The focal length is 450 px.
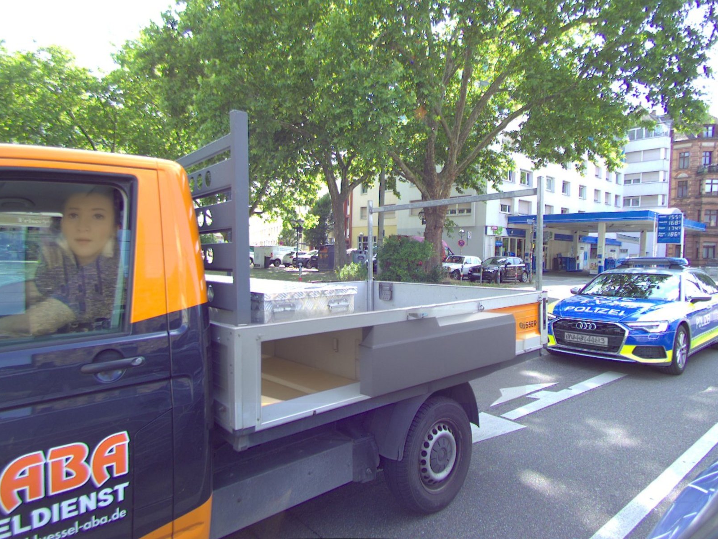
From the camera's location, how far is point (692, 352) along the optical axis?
21.6 ft

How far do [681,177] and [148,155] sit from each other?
2672 inches

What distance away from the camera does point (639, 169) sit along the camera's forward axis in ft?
189

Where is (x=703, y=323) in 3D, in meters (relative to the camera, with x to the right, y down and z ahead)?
(5.08, 0.76, 6.77)

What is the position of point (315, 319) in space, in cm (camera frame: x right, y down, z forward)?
(-44, 48, 440)

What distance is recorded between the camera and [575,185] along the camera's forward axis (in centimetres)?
4909

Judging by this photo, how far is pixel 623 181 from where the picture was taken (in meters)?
58.0

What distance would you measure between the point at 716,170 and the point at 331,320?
64.9 meters

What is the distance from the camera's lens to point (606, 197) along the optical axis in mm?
54824

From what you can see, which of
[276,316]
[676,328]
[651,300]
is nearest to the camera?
[276,316]

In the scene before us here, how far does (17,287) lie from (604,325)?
6744 mm

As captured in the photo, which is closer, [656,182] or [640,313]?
[640,313]

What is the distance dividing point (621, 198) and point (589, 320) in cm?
6090

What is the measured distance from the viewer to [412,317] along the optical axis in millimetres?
4504

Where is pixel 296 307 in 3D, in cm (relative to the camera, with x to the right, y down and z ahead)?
(-61, 35, 426)

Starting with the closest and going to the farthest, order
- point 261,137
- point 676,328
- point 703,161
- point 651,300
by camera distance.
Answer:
point 261,137 < point 676,328 < point 651,300 < point 703,161

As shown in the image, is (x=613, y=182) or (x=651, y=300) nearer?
(x=651, y=300)

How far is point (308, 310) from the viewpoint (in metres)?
4.35

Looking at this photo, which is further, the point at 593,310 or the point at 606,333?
the point at 593,310

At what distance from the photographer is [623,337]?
243 inches

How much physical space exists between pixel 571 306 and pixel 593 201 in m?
51.7

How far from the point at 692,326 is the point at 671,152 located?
6158cm

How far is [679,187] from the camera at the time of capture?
2196 inches
